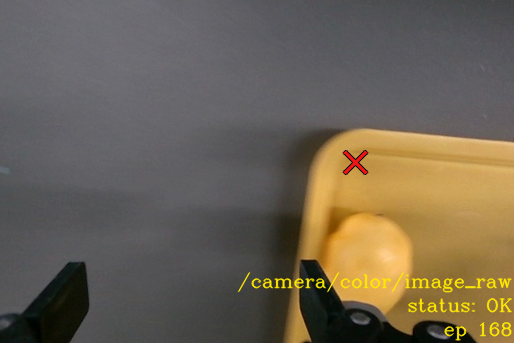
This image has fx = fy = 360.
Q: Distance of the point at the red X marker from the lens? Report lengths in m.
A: roughly 0.285 m
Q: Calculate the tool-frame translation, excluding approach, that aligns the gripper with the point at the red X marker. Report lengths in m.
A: 0.119 m to the right, 0.040 m up
